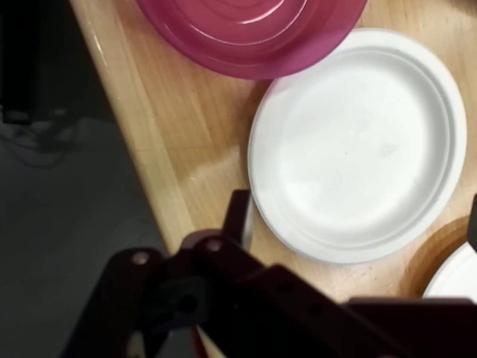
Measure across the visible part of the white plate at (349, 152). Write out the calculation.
True size ~ 15.2 cm
Opposite edges: (261, 215), (457, 87)
Size in the image = sqrt((457 - 261)**2 + (215 - 87)**2) = 234 px
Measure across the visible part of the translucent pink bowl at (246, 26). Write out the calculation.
True size ~ 10.2 cm
Opposite edges: (151, 23), (356, 23)
Size in the image = 356 - 151 = 205 px
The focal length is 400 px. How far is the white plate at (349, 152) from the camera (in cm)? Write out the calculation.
Distance from the camera = focal length * true size / size in the image = 400 * 15.2 / 234 = 26.0 cm
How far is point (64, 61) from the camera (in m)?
1.062
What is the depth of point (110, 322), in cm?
8.4
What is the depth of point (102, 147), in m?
1.137
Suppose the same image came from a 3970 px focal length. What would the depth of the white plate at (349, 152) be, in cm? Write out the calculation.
Distance from the camera = focal length * true size / size in the image = 3970 * 15.2 / 234 = 257.9 cm
